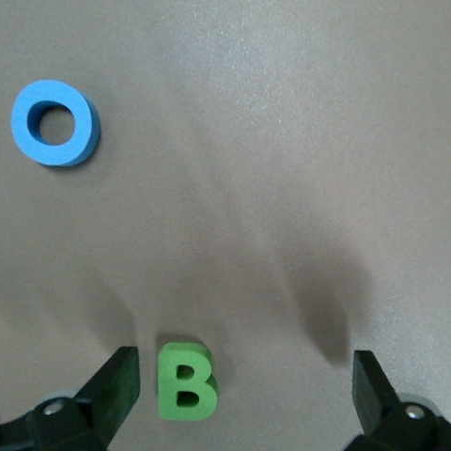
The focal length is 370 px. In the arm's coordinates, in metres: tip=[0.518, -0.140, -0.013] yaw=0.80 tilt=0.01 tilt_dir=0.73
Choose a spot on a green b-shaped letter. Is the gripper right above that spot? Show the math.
Green b-shaped letter: at (188, 396)
Going straight down, the gripper lands at: (246, 367)
Error right in the picture ≈ -0.024 m
Error up in the picture ≈ -0.008 m
Picture right, in the arm's axes = (cos(yaw), sin(yaw)) = (cos(0.80), sin(0.80)) = (0.697, 0.717)
Picture up, in the arm's axes = (-sin(yaw), cos(yaw)) = (-0.717, 0.697)
Move = error right · picture right + error up · picture up = -0.024 · (0.697, 0.717) + (-0.008) · (-0.717, 0.697) = (-0.011, -0.023) m
Target = tip + move = (0.518, -0.140) + (-0.011, -0.023) = (0.507, -0.163) m
Distance to move = √((-0.011)² + (-0.023)²) = 0.025 m
Lined up (within 0.02 m)? 0.025 ≥ 0.02, so no
